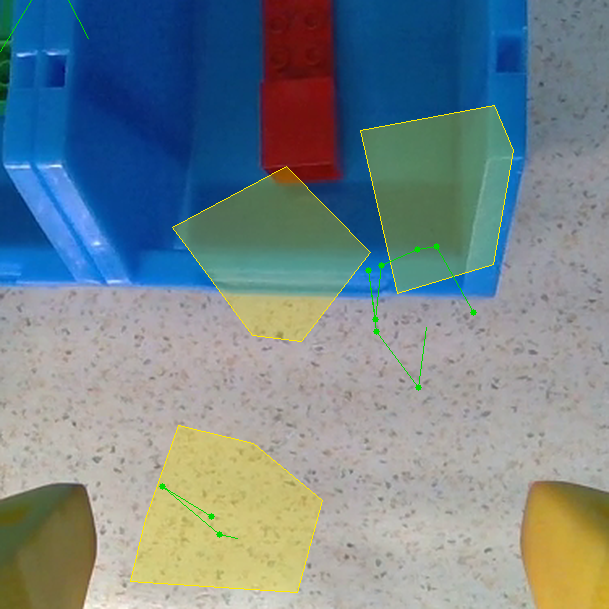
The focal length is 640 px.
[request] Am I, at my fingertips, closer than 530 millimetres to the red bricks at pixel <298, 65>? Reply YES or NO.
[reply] YES
